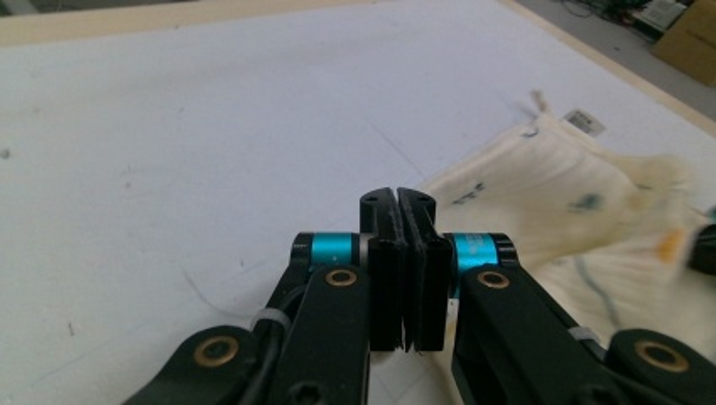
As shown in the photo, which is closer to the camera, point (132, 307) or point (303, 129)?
point (132, 307)

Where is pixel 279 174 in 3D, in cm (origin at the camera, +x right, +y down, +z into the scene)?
(-4.3, -1.5, 20.4)

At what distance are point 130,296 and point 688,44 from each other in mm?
3209

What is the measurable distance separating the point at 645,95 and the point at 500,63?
18.4cm

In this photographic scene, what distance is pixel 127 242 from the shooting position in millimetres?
159

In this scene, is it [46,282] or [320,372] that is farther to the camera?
[46,282]

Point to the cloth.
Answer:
(573, 194)

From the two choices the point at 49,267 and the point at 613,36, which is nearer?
the point at 49,267

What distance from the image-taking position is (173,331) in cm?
14.1

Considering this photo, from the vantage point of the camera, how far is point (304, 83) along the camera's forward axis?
0.866 ft

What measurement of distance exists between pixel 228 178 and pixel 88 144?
73 mm

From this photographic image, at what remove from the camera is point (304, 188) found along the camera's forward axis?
202 mm

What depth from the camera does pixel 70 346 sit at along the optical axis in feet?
0.426

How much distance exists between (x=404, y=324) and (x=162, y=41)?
26.7 cm

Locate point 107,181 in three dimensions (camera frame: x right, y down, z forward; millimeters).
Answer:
(-121, -10, 176)

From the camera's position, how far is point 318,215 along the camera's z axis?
0.632 feet

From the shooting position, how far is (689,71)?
2.326 meters

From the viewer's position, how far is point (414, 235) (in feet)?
0.290
